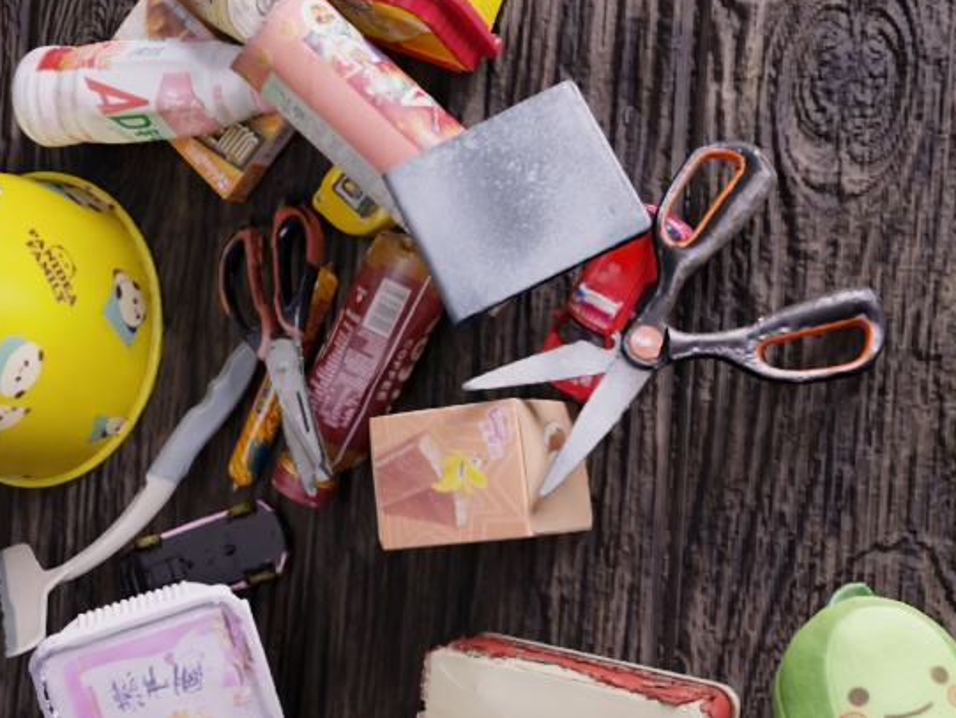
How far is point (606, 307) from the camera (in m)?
0.909
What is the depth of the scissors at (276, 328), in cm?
100.8
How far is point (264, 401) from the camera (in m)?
1.046
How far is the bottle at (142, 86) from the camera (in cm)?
106.3
